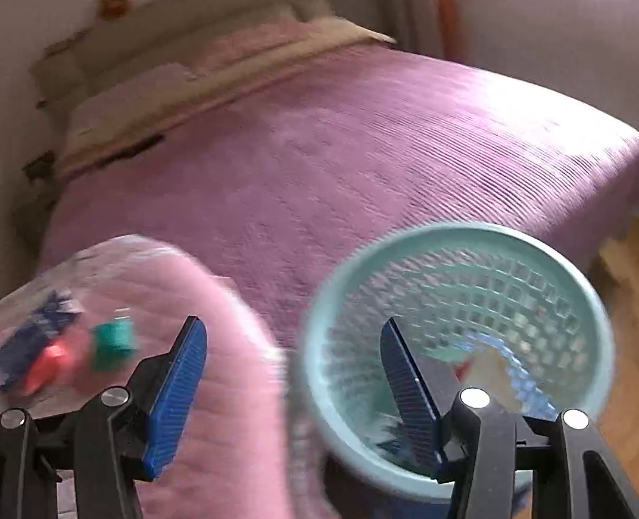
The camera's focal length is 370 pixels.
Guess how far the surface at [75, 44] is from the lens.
59.1 in
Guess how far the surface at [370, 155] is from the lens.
34.2 in
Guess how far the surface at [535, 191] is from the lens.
25.4 in
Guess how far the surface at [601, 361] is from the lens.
8.7 in
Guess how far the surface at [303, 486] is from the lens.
9.9 in
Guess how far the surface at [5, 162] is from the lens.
68.8 in
